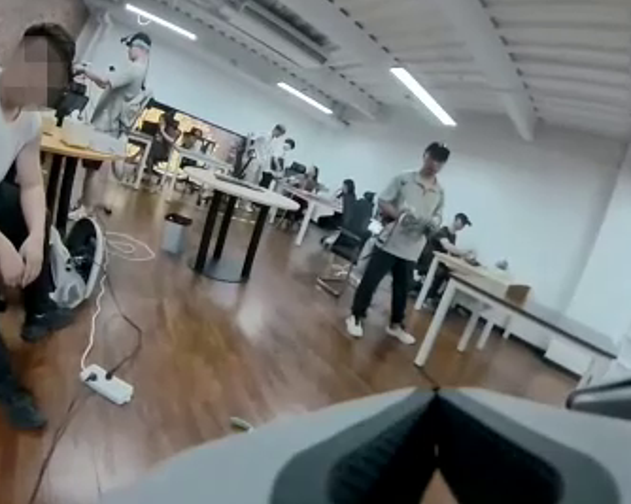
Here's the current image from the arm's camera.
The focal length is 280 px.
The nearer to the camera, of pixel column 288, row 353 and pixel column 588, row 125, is pixel column 288, row 353.
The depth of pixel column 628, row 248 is 5.8 feet.
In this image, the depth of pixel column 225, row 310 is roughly 6.5 feet.
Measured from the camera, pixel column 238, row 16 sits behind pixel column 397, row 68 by 2.3 feet.
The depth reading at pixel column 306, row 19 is 9.4 feet.
